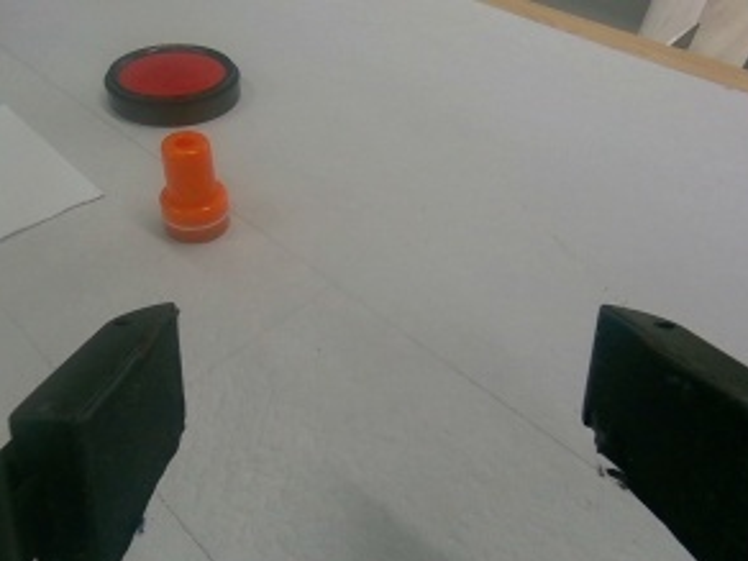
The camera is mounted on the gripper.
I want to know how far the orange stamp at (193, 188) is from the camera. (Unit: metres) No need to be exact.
~0.20 metres.

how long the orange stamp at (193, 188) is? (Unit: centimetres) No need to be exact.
~4 centimetres.

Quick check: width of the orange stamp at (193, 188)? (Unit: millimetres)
~22 millimetres.

